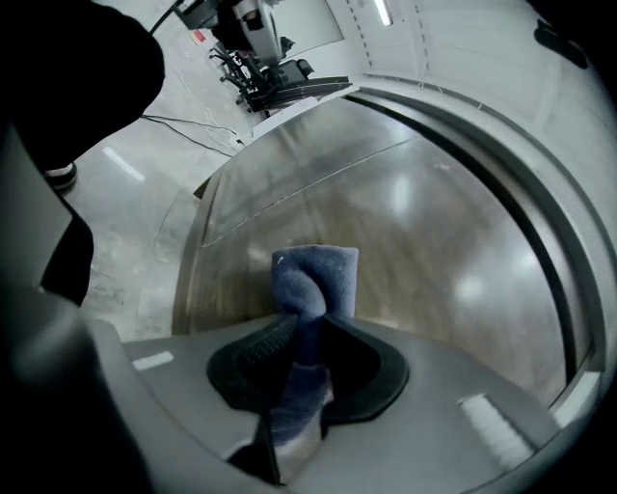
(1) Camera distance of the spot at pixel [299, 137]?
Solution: 296 mm.
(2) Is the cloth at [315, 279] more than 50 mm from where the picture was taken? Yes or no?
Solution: Yes.
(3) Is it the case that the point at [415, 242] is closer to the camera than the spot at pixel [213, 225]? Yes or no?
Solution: Yes.
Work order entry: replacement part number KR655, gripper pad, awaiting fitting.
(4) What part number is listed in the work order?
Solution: KR655
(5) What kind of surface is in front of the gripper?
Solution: It is a smooth, shiny surface that reflects the lights above.
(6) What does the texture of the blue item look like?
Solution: Soft and fuzzy
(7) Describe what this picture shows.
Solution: A wide-angle view from a gripper with black fingers holding a blue cloth over a shiny surface, with dark equipment and cables in the background.
